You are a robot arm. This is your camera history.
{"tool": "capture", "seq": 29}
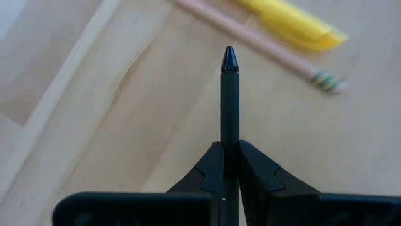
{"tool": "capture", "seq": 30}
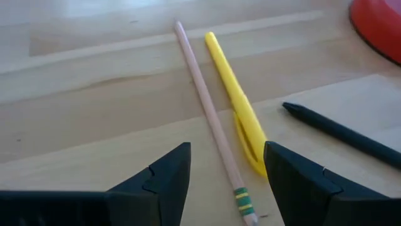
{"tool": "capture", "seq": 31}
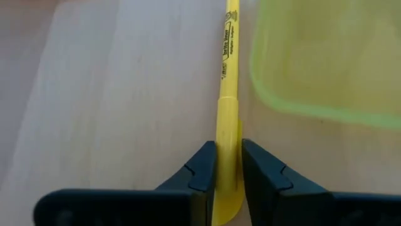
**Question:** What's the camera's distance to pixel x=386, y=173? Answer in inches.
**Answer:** About 3.7 inches.

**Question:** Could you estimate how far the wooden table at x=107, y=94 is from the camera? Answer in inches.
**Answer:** About 4.5 inches.

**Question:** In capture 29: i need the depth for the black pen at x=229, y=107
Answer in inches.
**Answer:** About 3.9 inches.

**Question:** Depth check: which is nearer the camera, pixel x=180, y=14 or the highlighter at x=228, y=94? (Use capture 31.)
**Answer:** The highlighter at x=228, y=94.

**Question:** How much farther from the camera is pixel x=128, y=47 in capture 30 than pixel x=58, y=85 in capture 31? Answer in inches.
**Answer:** 2.5 inches.

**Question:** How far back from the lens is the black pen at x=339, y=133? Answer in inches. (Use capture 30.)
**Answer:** About 5.9 inches.

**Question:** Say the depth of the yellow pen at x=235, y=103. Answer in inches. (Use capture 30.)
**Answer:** About 6.1 inches.

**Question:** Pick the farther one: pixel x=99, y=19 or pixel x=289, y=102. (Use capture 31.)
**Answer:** Pixel x=99, y=19.

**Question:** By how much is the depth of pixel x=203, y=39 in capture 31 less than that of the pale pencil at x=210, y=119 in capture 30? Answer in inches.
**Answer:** 1.1 inches.

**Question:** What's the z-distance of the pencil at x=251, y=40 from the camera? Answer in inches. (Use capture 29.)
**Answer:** About 5.5 inches.

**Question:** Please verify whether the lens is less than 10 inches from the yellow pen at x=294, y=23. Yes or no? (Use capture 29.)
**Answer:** Yes.

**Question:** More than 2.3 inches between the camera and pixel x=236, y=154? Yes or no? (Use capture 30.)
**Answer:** Yes.

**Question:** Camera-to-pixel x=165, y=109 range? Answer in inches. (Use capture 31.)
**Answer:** About 4.4 inches.

